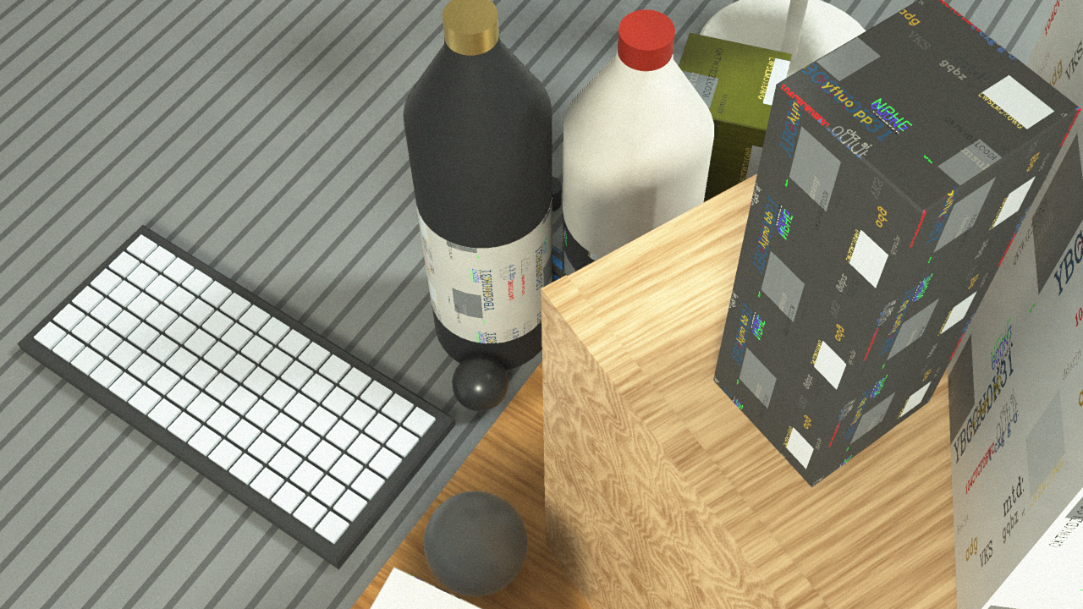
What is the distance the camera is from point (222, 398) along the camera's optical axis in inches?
35.01

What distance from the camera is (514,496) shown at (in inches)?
33.98

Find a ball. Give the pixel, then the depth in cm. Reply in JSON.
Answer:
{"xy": [480, 383], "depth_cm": 87.1}

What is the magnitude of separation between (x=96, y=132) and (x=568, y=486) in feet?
1.84

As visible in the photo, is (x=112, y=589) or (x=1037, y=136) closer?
(x=1037, y=136)

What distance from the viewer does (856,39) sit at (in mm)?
408

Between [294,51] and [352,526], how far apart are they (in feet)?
1.49

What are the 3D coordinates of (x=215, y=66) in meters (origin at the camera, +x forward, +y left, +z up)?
(1.085, 0.280, 0.205)

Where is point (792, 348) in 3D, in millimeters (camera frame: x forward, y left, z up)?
(481, -96, -17)

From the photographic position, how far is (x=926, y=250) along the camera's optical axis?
398mm

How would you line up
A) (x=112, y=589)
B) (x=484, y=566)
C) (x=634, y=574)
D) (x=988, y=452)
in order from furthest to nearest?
(x=112, y=589), (x=484, y=566), (x=634, y=574), (x=988, y=452)

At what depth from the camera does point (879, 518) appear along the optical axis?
1.720 feet

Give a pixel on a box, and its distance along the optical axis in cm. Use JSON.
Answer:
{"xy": [880, 227], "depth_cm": 39.2}

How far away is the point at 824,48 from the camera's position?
1.07 m

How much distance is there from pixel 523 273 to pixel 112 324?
320 mm

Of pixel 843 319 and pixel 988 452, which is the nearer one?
pixel 843 319

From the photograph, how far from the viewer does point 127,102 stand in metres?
1.06

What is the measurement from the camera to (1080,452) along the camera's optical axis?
0.38 m

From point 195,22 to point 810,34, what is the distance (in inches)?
21.13
